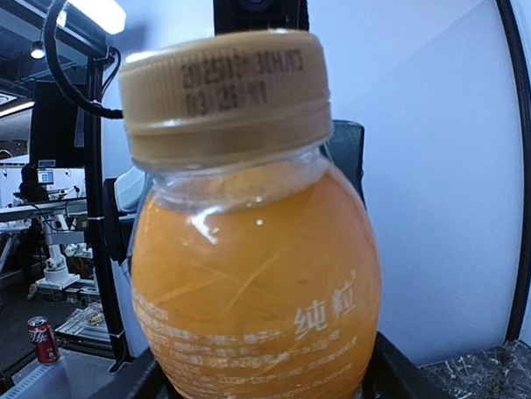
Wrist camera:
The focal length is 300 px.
Q1. how far do my fingers have to go to hit the cap @ (230,98), each way
Report lengths in cm.
A1. 0.7 to the left, then 8.1 up, then 1.3 back

Q2. The small bottle @ (256,260) is how far from the camera, in cm? Just the number.
A2. 5.3

Q3. As seen by the hand camera, should the hand move up or down to line up on the small bottle @ (256,260)?
A3. up

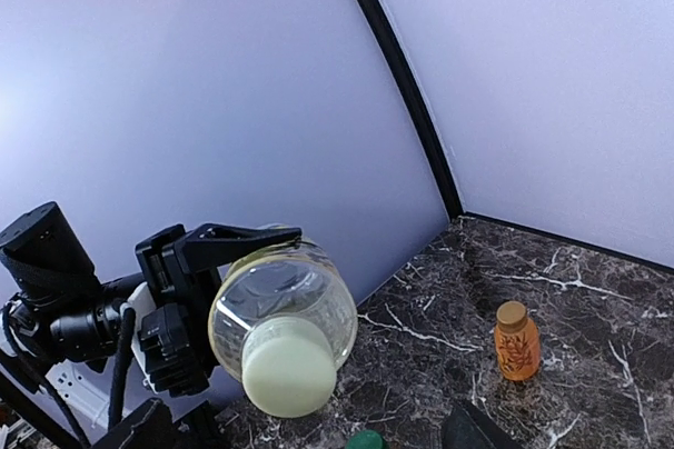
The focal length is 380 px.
Q4. how far do my fingers have to go to hit the cap @ (366,448), each way
Report lengths in cm.
A4. 5.4 to the right, then 23.3 down, then 13.4 forward

Q5. The bottle @ (516,340) is how far from the camera, in cm? Just the number.
A5. 41.5

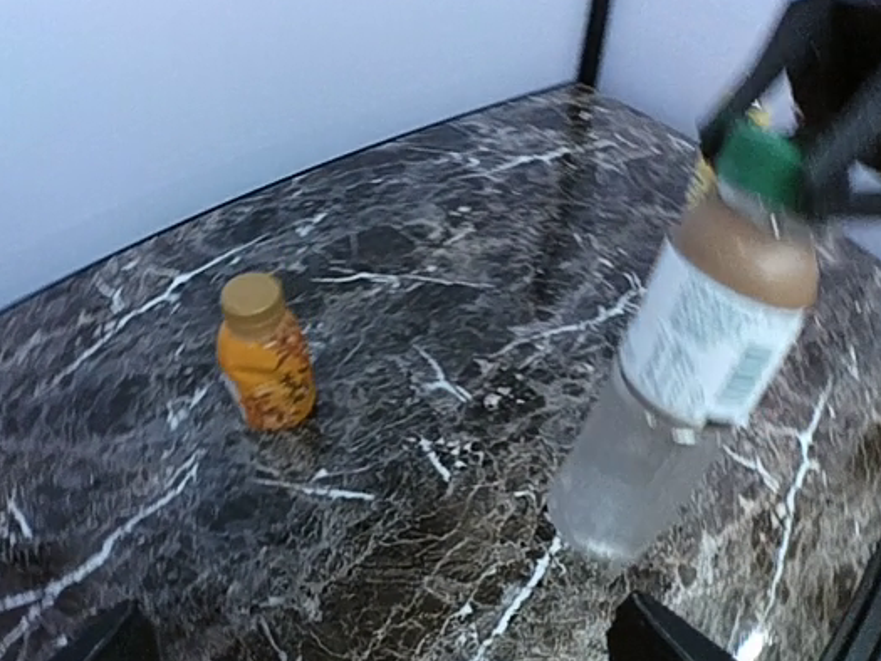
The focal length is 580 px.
Q6. how far do my fingers have to go to hit the cap @ (761,160), each way
Report lengths in cm.
A6. 10.2 to the right, then 7.7 up, then 7.3 forward

Q7. The small bottle @ (264,359) is how far from the camera, in cm? Just the number.
A7. 37.0

